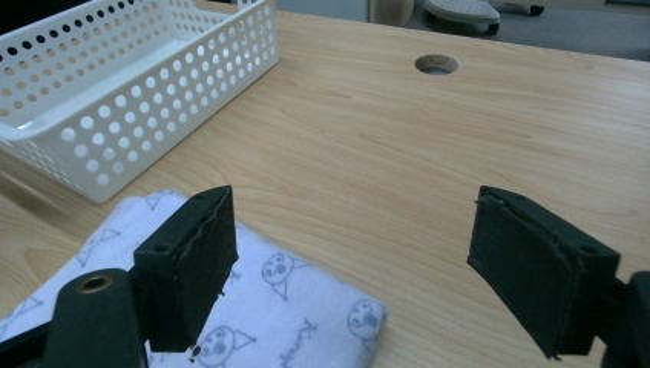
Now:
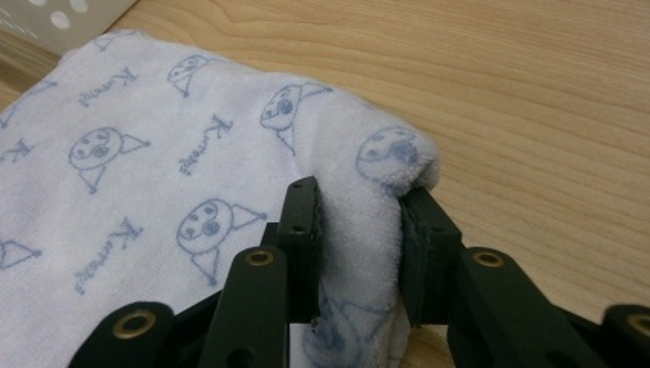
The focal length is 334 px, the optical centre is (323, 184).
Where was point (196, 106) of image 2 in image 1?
hidden
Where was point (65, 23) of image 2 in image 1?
[105, 181]
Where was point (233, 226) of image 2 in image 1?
[234, 347]
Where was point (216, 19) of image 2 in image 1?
[217, 179]
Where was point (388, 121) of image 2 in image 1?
[333, 281]
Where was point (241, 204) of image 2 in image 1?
[239, 332]
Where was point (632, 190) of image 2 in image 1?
[472, 324]
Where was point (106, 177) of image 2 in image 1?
hidden
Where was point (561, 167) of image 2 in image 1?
[436, 308]
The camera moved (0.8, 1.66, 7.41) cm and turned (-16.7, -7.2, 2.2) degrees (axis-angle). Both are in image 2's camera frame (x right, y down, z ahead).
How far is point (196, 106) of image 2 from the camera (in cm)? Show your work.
Same point in image 1: hidden, so can't triangulate
Depth by eye ≈ 12.2 cm
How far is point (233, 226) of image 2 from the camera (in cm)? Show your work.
Same point in image 1: (234, 347)
Lens distortion: small
Without the rotation = (234, 347) rotated by (16.7, 7.2, -2.2) degrees = (288, 239)
Parallax in x = 288 − 233 = 55 px
Pixels from centre = 288 − 323 = -35 px
Depth = (focal length × move right − pixels from centre × move ahead) / parallax = (334 × 0.8 − (-35) × 7.41) / 55 = (267.2 − (-259.35)) / 55 = 526.55 / 55 = 9.6 cm
